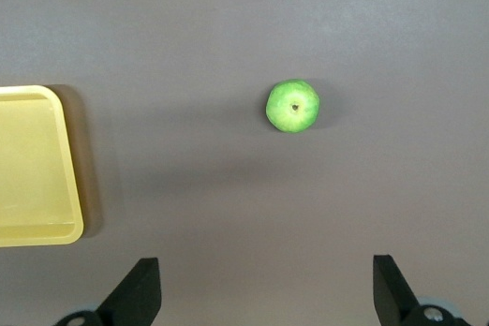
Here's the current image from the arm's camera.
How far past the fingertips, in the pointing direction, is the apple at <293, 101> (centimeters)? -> approx. 33.9 centimeters
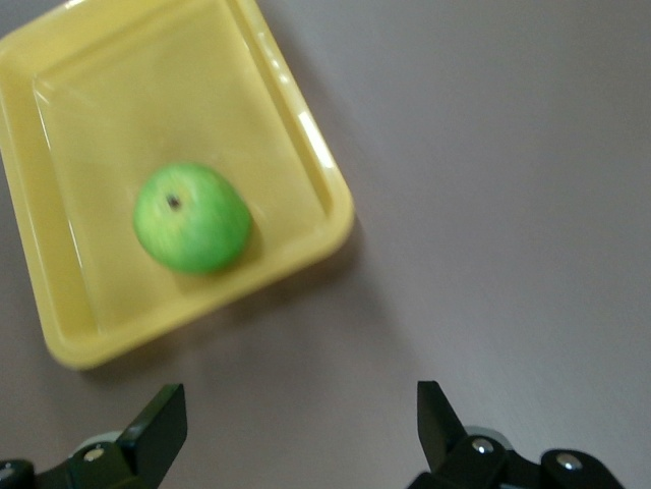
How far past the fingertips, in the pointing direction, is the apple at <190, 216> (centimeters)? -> approx. 9.6 centimeters
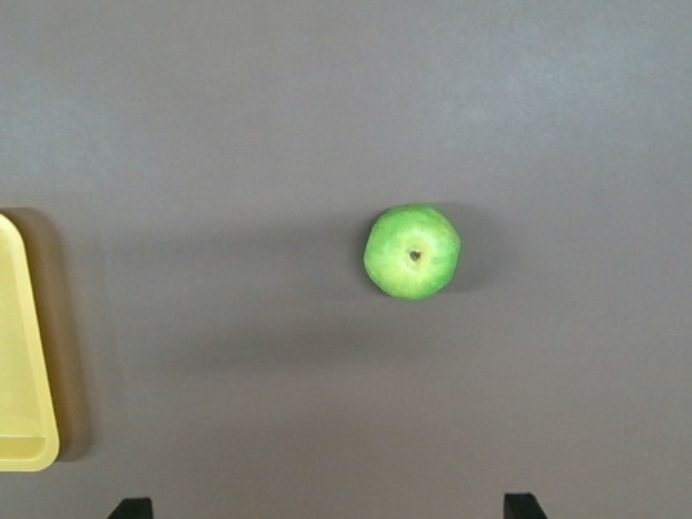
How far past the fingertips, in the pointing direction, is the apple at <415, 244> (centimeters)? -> approx. 29.4 centimeters
